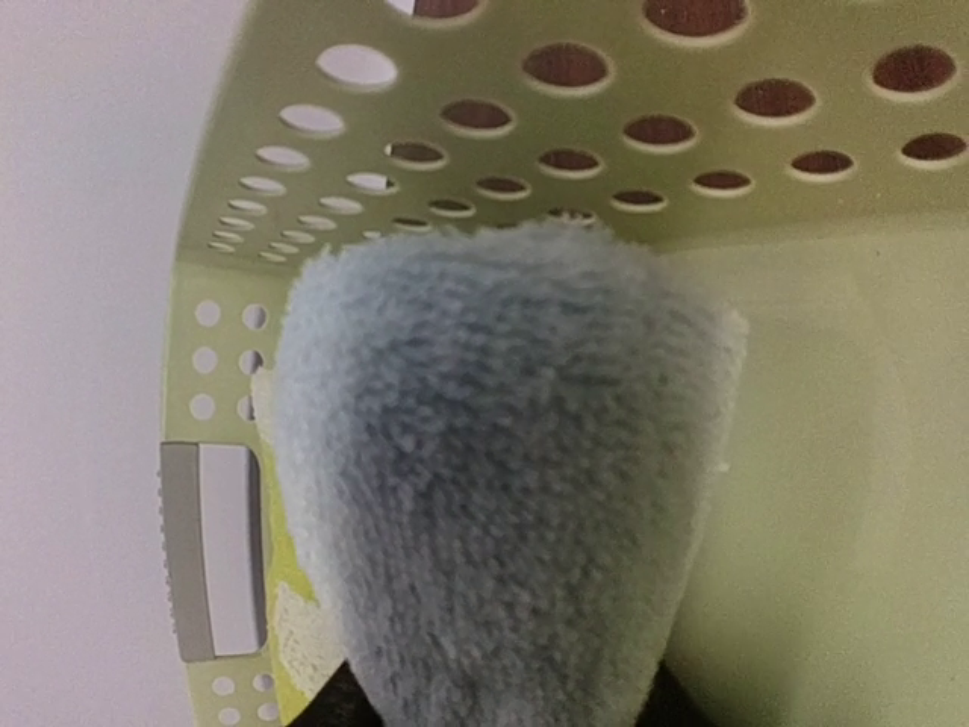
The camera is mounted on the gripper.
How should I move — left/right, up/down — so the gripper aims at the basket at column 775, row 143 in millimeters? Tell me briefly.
I'd say 31 mm right and 91 mm up.
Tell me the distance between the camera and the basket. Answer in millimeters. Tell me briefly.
Somewhere near 49 mm.
